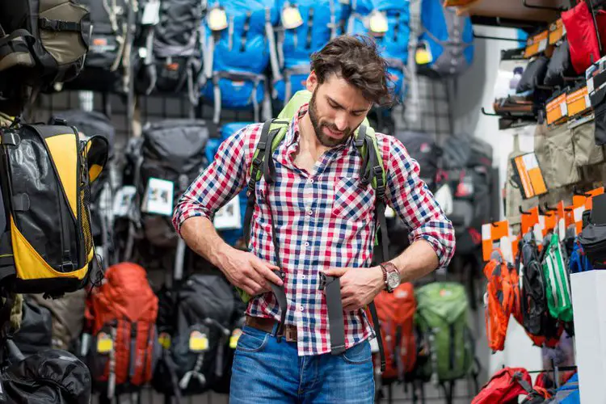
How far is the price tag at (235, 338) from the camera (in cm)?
503.9
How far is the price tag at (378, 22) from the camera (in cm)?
541.0
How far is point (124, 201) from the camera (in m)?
5.17
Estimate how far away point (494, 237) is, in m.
4.58
